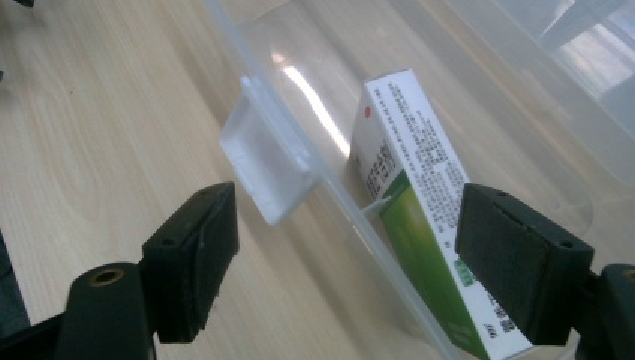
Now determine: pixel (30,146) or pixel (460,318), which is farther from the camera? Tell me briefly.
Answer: That would be pixel (30,146).
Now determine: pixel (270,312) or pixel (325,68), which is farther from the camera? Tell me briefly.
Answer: That would be pixel (325,68).
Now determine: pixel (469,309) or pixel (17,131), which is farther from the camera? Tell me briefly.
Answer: That would be pixel (17,131).
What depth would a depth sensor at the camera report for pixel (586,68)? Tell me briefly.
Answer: Somewhere near 11.3 inches.
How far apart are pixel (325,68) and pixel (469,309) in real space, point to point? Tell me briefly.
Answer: My estimate is 8.7 inches.
